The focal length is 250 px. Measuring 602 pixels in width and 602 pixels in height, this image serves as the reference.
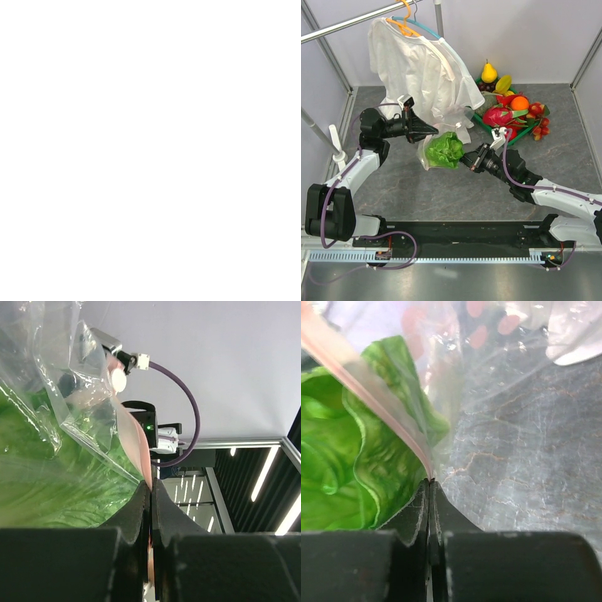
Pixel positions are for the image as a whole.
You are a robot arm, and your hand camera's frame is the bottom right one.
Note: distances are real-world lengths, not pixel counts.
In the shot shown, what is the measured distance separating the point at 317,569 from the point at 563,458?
316 mm

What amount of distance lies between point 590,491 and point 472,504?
0.20 m

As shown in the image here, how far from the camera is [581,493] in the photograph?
0.914ft

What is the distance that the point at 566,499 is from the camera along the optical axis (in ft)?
0.95

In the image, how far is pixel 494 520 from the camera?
0.38 meters

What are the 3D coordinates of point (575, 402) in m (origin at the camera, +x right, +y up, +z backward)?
(0.152, 0.060, -0.310)

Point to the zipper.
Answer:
(359, 382)

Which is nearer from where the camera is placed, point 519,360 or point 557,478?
point 557,478

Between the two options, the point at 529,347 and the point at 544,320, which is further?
the point at 529,347

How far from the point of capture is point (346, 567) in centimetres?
3.0

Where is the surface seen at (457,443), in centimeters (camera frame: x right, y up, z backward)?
(1.2, 1.8, -51.5)

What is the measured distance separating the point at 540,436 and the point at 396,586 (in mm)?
333

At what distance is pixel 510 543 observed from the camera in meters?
0.03

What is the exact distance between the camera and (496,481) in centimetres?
39.3

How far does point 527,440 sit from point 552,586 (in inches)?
13.55

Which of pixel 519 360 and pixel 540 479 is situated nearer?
pixel 540 479

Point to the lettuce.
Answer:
(315,451)

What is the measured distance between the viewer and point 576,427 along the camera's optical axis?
0.30 metres

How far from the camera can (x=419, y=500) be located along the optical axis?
0.11 m
